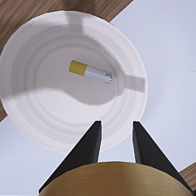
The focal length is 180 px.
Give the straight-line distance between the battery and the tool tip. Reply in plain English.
Right now, the battery is 0.087 metres from the gripper tips.
